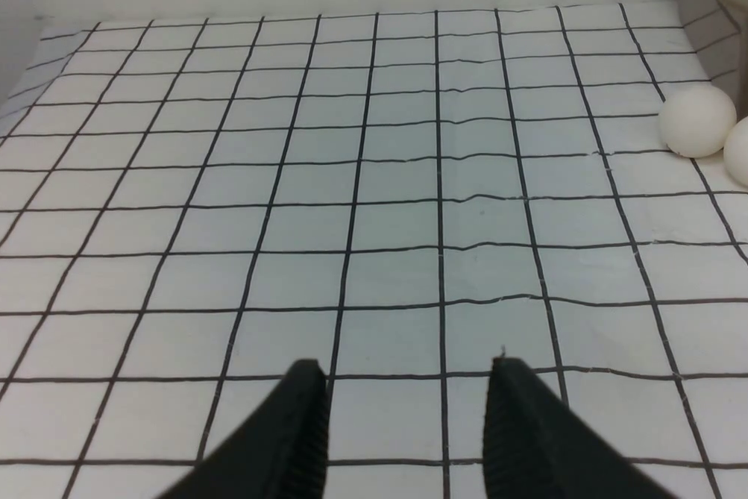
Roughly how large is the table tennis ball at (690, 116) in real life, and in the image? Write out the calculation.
Actual span ≈ 3.8 cm
Opposite edges: (665, 103), (726, 136)
Span in pixels = √((726 − 665)² + (136 − 103)²) = 69 px
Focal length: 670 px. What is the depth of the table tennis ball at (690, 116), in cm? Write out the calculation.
Distance = focal length × actual span / span in pixels = 670 × 3.8 / 69 = 36.9 cm
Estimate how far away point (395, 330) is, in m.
0.31
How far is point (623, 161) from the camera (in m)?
0.39
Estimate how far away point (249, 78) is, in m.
0.49
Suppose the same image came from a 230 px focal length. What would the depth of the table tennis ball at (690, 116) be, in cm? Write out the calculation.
Distance = focal length × actual span / span in pixels = 230 × 3.8 / 69 = 12.7 cm
